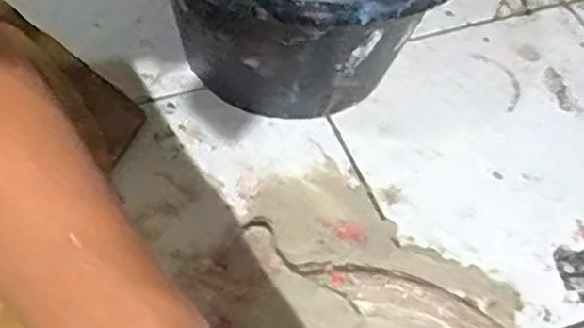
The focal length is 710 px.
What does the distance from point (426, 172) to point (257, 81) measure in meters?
0.165

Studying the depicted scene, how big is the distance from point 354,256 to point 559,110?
260 mm

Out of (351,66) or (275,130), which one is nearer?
(351,66)

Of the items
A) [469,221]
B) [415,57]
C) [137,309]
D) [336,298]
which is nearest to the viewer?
[137,309]

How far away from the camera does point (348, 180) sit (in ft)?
2.081

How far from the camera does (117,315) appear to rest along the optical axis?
0.924 feet

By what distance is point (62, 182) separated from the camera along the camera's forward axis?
289 mm

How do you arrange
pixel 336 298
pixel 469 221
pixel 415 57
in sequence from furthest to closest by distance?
pixel 415 57 > pixel 469 221 > pixel 336 298

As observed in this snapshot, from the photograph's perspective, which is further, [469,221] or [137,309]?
[469,221]

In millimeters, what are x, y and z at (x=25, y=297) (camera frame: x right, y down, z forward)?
(-111, 56, 290)

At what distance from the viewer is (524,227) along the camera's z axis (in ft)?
2.027

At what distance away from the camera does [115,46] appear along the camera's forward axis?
697 millimetres

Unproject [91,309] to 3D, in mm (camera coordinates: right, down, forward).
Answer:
(-81, 58, 283)

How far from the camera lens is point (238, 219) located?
595mm

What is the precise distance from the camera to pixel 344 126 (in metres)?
0.660

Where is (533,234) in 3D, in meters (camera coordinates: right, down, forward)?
(0.192, 0.054, 0.617)

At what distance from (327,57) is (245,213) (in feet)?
0.486

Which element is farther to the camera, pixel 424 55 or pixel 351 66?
pixel 424 55

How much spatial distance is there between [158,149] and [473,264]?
0.280 meters

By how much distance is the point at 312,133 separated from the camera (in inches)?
25.82

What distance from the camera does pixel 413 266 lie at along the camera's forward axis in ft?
1.919

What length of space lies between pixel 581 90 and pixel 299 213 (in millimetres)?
305

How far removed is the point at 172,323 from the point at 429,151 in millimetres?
414
